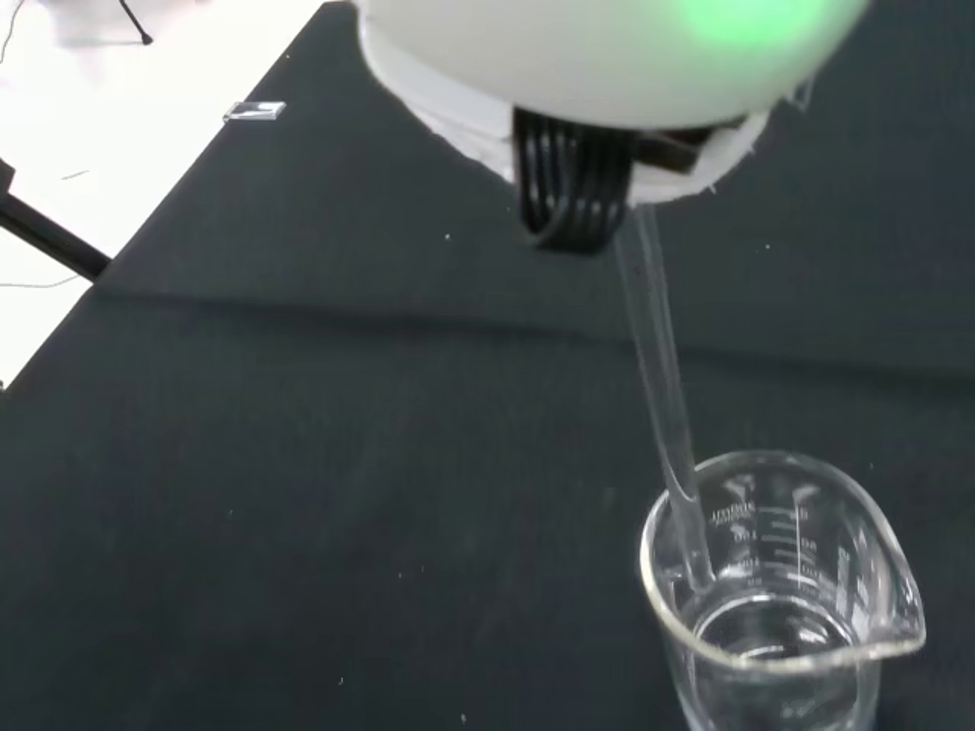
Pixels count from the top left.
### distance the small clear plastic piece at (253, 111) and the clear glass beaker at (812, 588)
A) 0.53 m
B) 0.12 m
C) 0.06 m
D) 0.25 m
A)

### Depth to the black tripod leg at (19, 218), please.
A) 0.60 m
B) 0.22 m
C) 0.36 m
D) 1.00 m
A)

